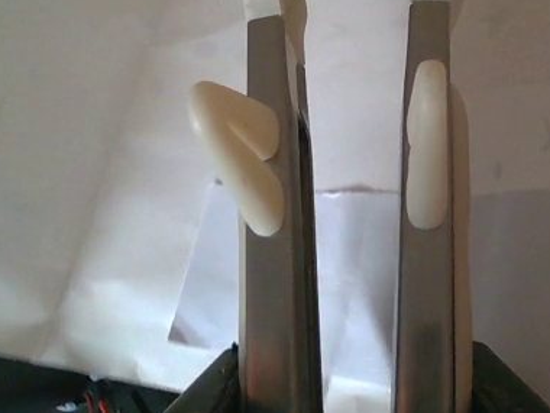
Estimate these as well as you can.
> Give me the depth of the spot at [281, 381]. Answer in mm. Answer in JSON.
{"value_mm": 78}
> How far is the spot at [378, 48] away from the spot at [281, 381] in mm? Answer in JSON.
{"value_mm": 156}
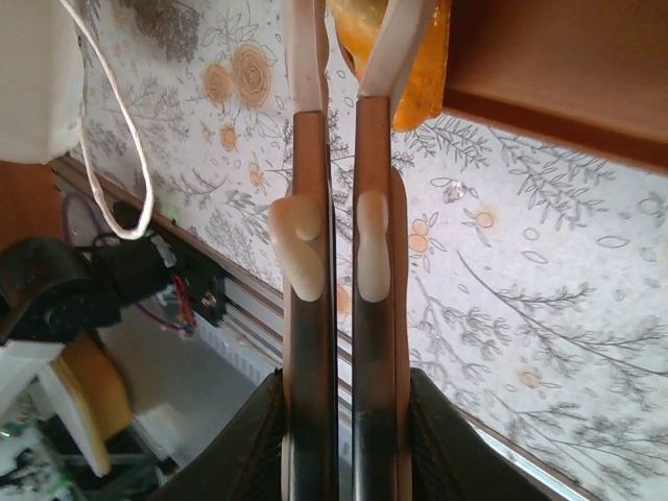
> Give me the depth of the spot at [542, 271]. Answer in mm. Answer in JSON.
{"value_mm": 188}
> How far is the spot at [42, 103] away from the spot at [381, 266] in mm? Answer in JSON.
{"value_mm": 237}
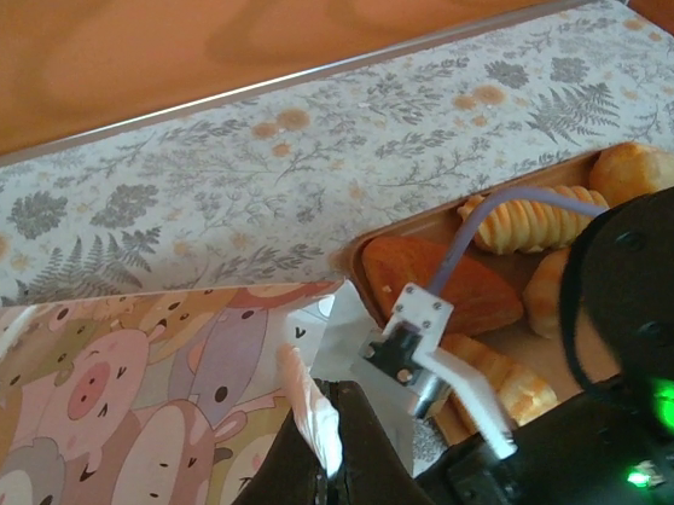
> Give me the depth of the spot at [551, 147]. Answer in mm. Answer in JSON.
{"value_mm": 567}
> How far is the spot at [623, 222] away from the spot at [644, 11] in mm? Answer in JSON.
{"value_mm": 890}
